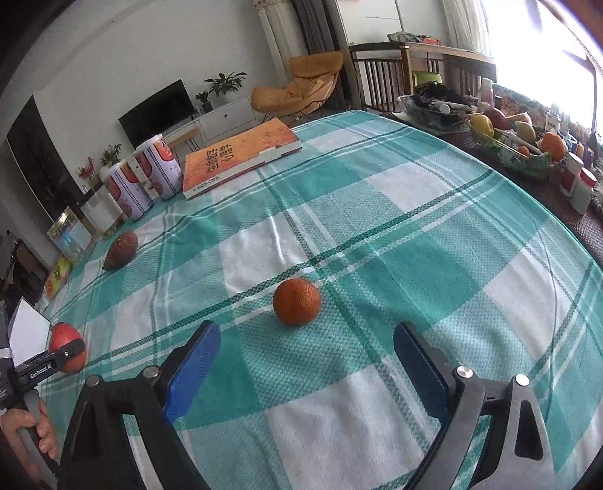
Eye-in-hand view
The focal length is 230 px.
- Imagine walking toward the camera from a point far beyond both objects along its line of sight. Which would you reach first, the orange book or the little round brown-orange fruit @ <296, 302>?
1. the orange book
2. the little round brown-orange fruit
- 1. the orange book
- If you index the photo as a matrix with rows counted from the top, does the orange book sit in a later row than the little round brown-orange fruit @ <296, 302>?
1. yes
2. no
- 2. no
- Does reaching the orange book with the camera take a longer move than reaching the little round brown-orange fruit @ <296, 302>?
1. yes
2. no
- 1. yes
